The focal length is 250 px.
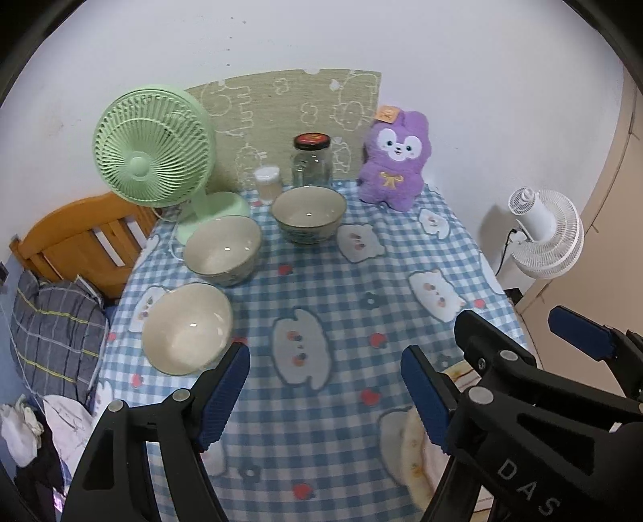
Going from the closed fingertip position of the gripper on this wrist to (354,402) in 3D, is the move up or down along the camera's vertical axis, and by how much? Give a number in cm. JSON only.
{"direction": "down", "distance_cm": 11.0}

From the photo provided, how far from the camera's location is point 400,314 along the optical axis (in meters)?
0.338

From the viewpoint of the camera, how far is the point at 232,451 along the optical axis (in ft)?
0.735

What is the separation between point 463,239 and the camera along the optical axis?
16.84 inches

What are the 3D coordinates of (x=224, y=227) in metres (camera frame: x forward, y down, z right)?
(0.375, -0.087, -0.164)

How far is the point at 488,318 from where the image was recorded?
1.077 ft

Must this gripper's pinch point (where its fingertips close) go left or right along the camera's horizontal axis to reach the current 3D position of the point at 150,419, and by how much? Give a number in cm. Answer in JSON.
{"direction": "left", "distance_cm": 6.1}

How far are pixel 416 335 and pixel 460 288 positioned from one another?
0.131m

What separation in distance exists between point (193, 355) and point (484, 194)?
830 millimetres

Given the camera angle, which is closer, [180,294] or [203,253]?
[180,294]

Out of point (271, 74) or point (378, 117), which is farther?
point (378, 117)

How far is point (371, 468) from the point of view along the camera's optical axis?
0.214 metres

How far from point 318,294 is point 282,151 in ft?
1.115

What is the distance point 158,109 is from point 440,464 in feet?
1.694

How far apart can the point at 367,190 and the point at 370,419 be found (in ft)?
1.377

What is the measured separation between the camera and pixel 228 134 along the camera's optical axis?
43.3 cm

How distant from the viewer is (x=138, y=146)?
22.1 centimetres

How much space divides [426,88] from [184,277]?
0.622 m

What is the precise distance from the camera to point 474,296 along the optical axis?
1.170 ft

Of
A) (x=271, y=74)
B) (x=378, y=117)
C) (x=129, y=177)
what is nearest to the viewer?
(x=129, y=177)

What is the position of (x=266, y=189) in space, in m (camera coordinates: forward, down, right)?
(0.476, -0.187, -0.119)

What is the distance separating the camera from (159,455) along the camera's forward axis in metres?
0.204

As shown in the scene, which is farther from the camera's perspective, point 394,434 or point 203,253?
point 203,253

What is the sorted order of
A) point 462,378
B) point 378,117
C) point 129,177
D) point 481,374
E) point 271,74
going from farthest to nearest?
point 378,117 > point 271,74 > point 129,177 > point 462,378 > point 481,374

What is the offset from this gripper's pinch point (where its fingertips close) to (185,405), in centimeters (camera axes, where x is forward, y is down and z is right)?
(-6.3, 0.8, -4.7)

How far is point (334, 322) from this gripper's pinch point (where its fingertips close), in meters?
0.206

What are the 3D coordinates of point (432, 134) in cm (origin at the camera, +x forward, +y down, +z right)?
(47.3, -34.7, 25.6)
